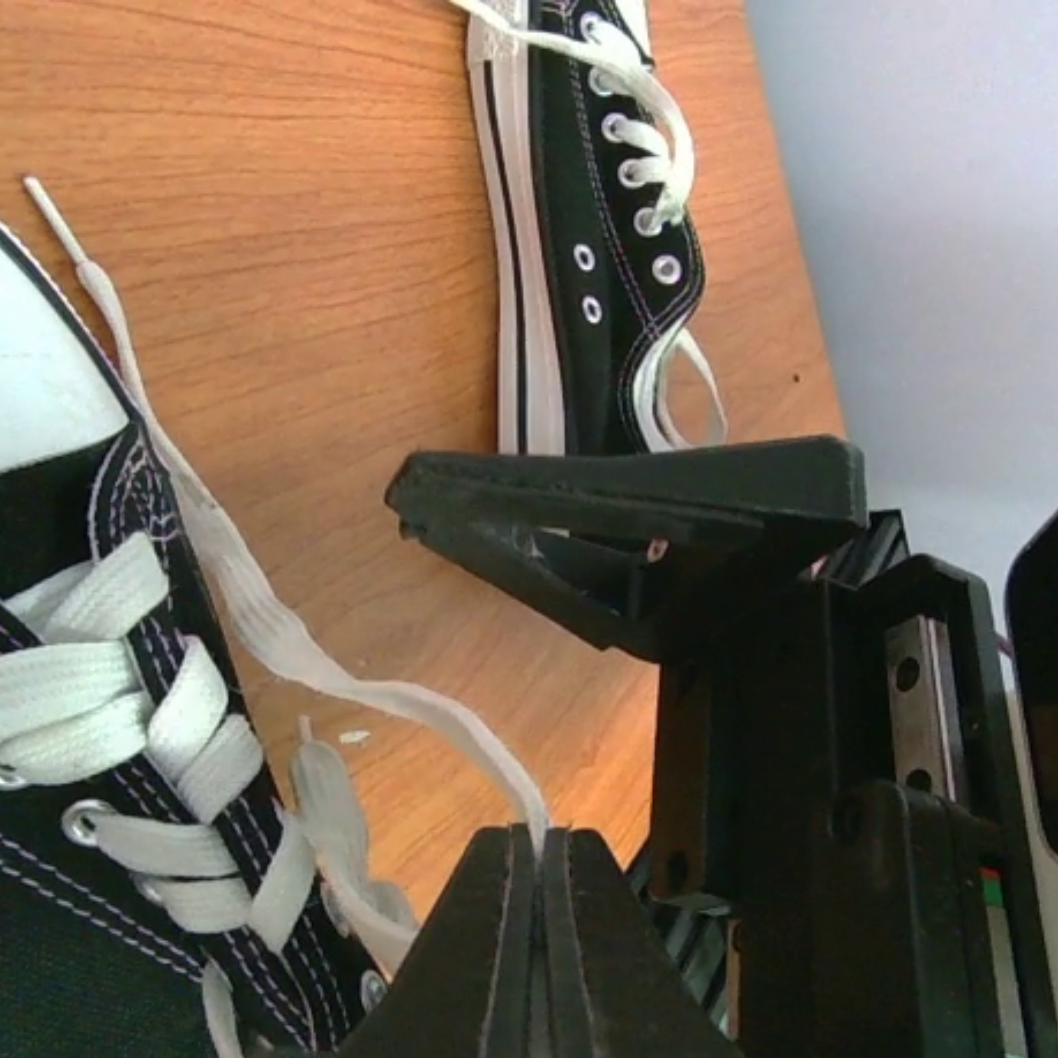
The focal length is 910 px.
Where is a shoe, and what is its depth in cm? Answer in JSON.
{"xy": [584, 137], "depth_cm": 30.1}
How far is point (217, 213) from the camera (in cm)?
21.9
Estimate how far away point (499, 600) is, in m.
0.292
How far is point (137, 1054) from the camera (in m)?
0.145
